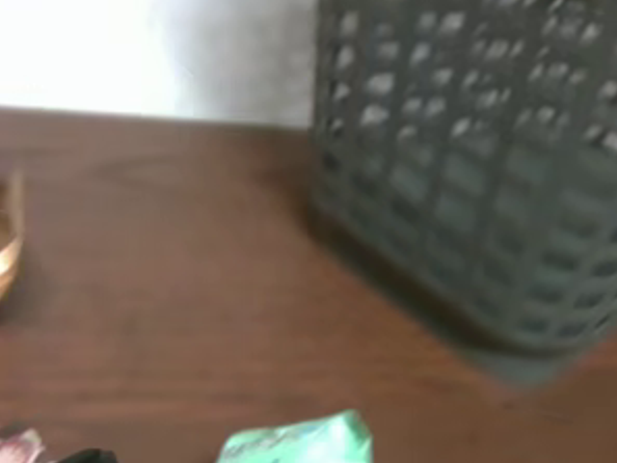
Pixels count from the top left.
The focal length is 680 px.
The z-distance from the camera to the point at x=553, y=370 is 15.5 inches.
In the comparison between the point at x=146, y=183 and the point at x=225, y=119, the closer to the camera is the point at x=146, y=183.
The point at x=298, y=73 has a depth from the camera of 25.0 inches.
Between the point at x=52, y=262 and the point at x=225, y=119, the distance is 10.1 inches.
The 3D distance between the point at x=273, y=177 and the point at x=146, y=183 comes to 3.8 inches.
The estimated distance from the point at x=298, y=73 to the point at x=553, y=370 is 14.5 inches.
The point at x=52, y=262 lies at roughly 16.8 inches from the camera.
